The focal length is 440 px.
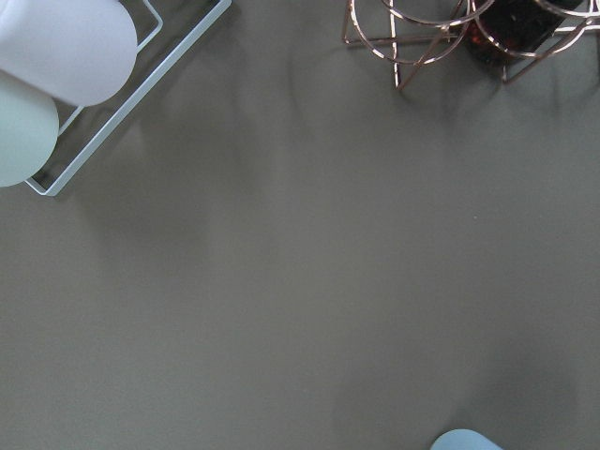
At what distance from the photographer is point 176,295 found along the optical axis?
36.8 cm

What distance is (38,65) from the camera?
0.776ft

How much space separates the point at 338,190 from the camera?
0.368m

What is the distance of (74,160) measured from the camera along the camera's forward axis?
356 mm

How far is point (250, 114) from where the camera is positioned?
0.369 m

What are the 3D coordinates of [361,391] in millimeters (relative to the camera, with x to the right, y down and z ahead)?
(51, 138, 367)

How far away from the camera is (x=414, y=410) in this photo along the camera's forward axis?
367mm

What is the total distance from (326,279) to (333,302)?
2.0 centimetres

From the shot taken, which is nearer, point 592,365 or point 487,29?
point 487,29

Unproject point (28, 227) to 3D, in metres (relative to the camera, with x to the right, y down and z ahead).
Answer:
(-0.230, 0.000, 0.368)

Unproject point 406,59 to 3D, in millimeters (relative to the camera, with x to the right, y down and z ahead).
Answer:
(90, -142, 370)

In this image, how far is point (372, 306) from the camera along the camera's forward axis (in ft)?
1.204

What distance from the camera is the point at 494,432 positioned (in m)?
0.366

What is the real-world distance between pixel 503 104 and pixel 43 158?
0.354 metres

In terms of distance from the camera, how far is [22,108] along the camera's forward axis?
0.841ft

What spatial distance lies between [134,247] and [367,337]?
210mm

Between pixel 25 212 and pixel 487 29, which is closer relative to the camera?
pixel 487 29

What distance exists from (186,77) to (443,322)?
0.984 feet

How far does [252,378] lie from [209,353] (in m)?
0.042

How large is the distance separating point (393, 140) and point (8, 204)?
0.330 meters
